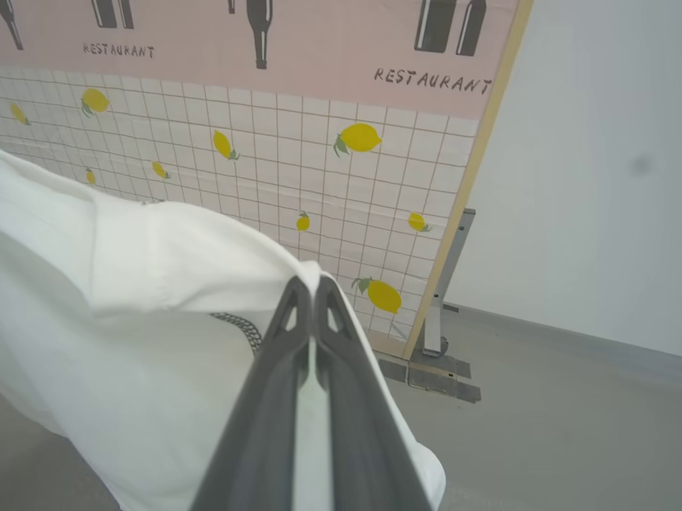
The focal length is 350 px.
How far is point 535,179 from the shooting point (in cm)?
73.6

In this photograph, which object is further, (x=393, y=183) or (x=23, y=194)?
(x=393, y=183)

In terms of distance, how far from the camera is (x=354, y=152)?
2.029ft

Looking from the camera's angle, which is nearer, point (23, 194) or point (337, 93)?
point (23, 194)

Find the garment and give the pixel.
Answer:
(79, 297)

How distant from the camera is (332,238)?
0.738m

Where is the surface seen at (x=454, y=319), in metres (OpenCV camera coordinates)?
(0.314, 0.178, 1.022)

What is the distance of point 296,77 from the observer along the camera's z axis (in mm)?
568

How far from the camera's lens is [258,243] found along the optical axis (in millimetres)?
132

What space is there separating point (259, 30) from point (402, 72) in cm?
23.6

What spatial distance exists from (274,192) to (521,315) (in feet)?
2.253

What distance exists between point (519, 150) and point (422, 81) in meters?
0.293

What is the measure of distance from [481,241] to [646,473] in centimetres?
55.7

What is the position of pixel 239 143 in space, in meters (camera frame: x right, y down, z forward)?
(-0.198, -0.219, 0.664)

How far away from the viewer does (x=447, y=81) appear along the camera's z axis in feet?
1.716

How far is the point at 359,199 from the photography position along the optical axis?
66.9 cm

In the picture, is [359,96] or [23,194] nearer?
[23,194]

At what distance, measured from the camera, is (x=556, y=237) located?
79.2 centimetres
